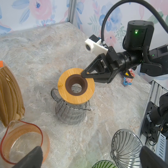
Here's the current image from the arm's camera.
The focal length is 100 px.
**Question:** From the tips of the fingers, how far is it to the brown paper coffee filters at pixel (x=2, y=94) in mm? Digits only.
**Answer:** 277

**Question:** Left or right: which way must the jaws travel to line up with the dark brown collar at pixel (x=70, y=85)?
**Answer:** left

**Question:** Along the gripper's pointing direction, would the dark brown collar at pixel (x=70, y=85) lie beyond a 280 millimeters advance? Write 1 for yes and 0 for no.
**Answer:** 0

